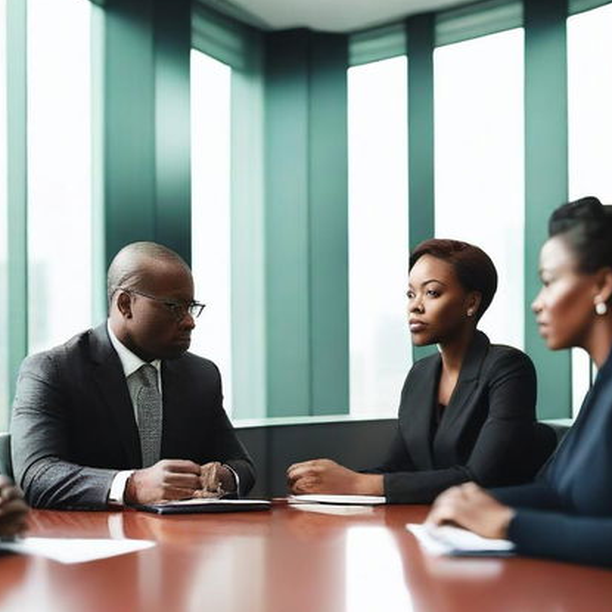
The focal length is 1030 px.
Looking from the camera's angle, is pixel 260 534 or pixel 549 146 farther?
pixel 549 146

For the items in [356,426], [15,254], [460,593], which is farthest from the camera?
[356,426]

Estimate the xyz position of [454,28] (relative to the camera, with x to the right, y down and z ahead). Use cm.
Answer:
(97, -181, 680)

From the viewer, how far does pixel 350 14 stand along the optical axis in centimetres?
686

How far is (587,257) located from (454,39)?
16.3ft

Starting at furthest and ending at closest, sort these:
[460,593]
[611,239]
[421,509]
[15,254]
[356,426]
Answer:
[356,426] > [15,254] > [421,509] > [611,239] > [460,593]

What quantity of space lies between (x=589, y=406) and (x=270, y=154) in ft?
17.5

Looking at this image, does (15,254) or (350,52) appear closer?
(15,254)

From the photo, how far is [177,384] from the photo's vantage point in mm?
3229

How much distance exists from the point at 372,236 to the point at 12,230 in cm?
285

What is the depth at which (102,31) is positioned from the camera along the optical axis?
228 inches

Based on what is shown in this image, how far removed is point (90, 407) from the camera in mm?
2983

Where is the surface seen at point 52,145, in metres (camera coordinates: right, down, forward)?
(-1.35, -0.86, 5.41)

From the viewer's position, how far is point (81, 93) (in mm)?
5679

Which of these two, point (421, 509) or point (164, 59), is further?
point (164, 59)

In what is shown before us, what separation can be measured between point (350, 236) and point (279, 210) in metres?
0.53

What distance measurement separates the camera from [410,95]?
6937 millimetres

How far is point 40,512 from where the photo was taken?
2650 millimetres

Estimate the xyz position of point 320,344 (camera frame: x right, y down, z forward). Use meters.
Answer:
(0.10, 0.27, 7.11)

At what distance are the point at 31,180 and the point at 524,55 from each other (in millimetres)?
3152

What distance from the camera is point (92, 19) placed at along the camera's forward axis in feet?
18.9

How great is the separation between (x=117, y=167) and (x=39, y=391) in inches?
119

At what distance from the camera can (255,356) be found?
7135mm
